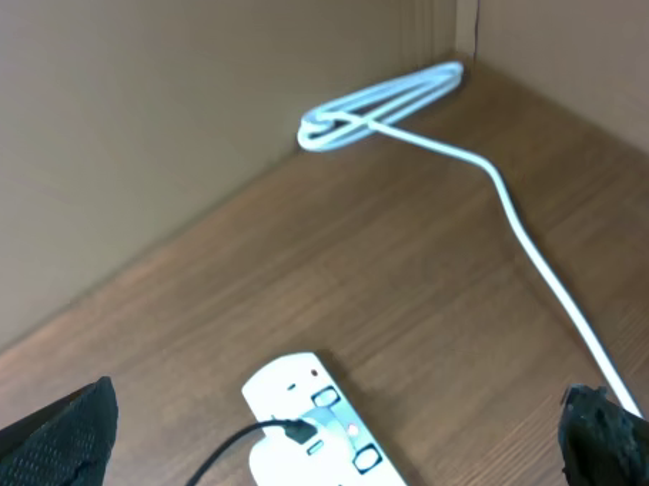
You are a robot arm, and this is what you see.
Q: How far does the camera sit from the spot at (100, 456), in millimetres?
A: 91mm
Q: Please identify which of the spot at (127, 349) and the spot at (501, 372) is nearest the camera.
A: the spot at (501, 372)
Q: Give the depth of the spot at (381, 39) relative to the camera. In millimetres, please.
A: 497mm
